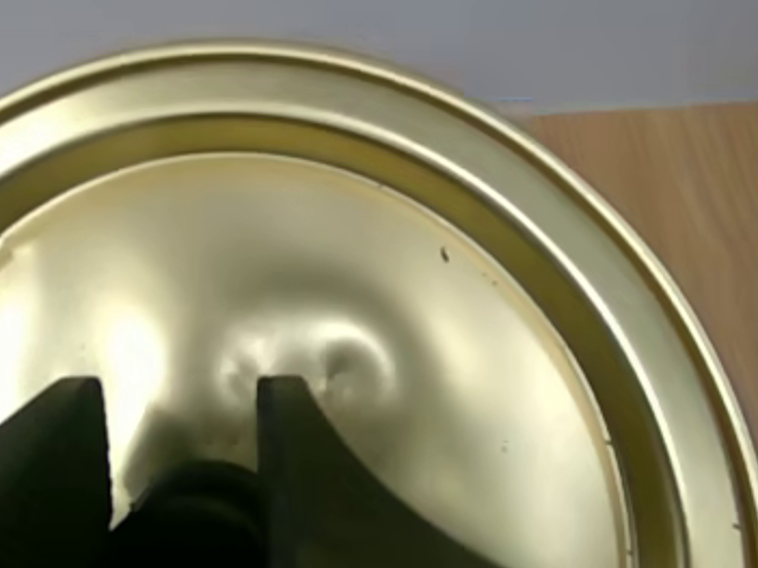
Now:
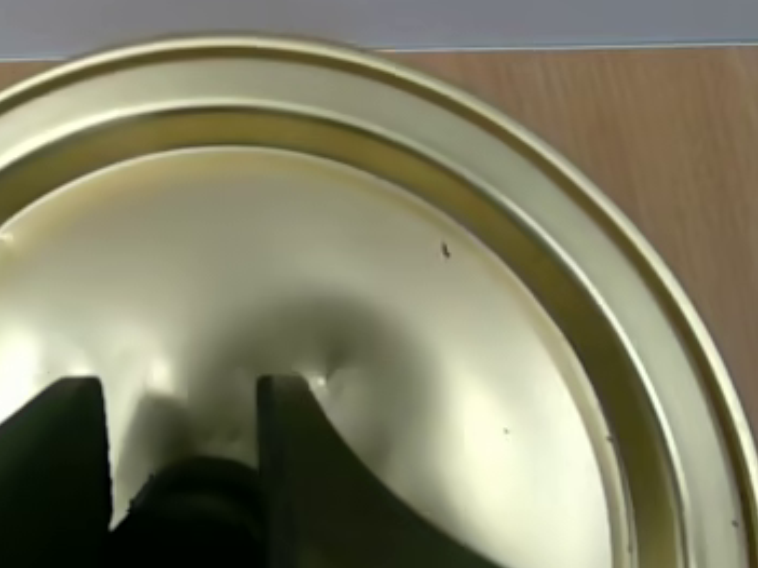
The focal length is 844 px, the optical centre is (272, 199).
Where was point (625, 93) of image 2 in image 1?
[574, 145]
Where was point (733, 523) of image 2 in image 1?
moved
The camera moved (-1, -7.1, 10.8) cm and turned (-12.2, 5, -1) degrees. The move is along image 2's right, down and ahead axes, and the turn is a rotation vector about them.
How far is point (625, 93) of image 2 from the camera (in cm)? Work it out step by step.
Same point in image 1: (574, 145)
Lens distortion: small
With the camera's turn undone = (574, 145) rotated by (12.2, -5, 1) degrees = (505, -32)
Disparity in y = -32 - 93 = -125 px
Pixels from centre = -32 - 199 = -231 px
Depth = (focal length * move down - pixels from centre * move ahead) / disparity = (844 * (-7.1) - (-231) * 10.8) / (-125) = (-5992.4 - (-2494.8)) / (-125) = -3497.6 / (-125) = 28.0 cm
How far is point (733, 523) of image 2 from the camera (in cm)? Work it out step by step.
Same point in image 1: it moved, so can't triangulate
Depth ≈ 12.1 cm
